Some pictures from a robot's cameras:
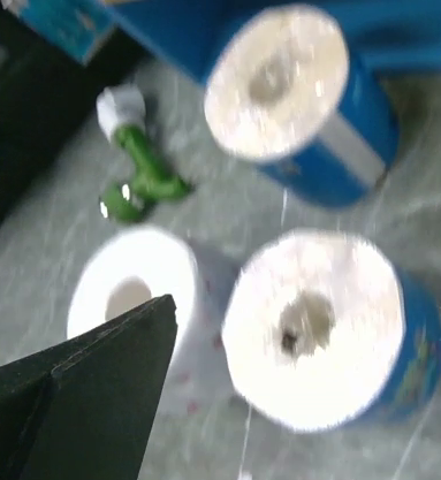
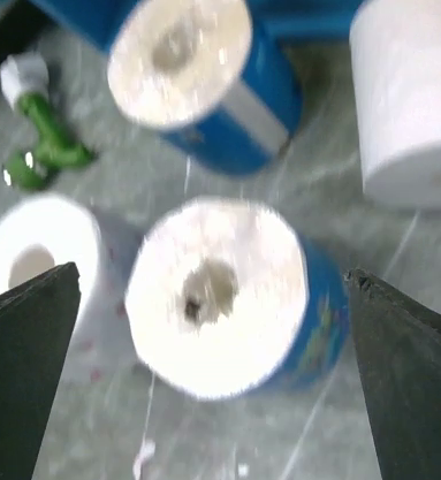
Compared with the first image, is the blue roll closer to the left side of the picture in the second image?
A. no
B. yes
B
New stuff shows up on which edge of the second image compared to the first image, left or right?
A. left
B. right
B
